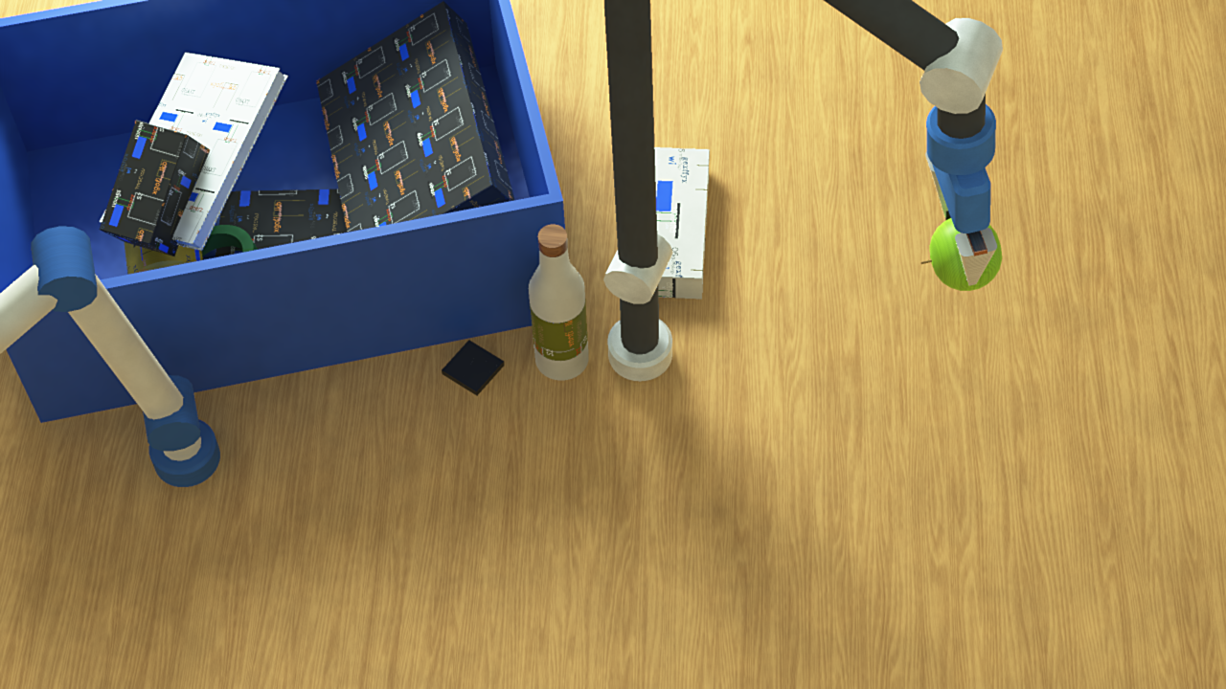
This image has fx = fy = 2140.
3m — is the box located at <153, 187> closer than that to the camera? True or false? true
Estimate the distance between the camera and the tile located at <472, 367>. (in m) 2.38m
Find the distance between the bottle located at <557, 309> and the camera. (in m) 2.26m
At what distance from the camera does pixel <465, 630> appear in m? 2.21m
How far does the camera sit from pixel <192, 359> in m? 2.33m
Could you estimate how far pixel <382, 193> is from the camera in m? 2.42m
